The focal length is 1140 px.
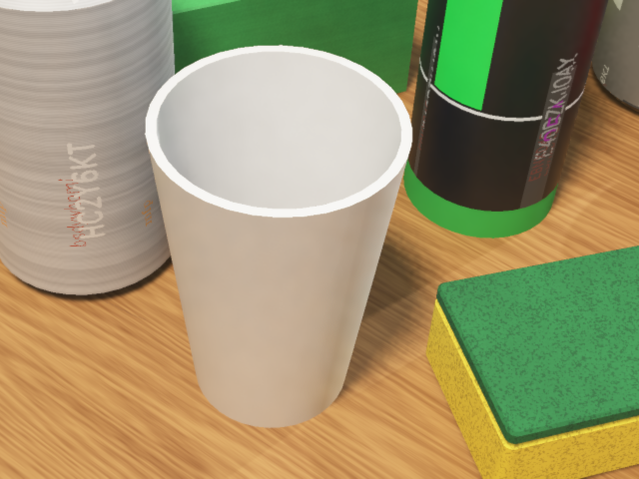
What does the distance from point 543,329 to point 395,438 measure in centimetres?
6.2

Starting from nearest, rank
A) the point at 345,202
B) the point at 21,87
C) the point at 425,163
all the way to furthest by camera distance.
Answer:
1. the point at 345,202
2. the point at 21,87
3. the point at 425,163

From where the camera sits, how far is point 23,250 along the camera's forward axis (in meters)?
0.407

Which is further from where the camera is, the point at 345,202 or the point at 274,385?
the point at 274,385

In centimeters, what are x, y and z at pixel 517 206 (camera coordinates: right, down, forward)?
(7.8, -1.3, 44.6)

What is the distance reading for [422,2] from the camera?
22.56 inches

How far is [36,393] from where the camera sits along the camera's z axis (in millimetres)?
392

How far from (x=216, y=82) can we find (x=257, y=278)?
0.221 ft

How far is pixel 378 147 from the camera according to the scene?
35.0 centimetres

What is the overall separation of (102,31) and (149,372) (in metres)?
0.124

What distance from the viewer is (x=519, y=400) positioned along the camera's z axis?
354mm

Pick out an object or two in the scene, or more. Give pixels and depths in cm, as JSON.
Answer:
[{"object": "sponge", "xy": [597, 361], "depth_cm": 36.7}, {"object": "cup", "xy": [273, 264], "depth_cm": 31.7}]

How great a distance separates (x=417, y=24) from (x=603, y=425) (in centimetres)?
26.3

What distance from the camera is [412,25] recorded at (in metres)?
0.494

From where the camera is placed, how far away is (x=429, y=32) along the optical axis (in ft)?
1.364

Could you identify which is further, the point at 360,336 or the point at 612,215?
the point at 612,215

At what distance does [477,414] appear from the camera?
36.9 cm

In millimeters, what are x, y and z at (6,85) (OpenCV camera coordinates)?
(-96, -47, 352)
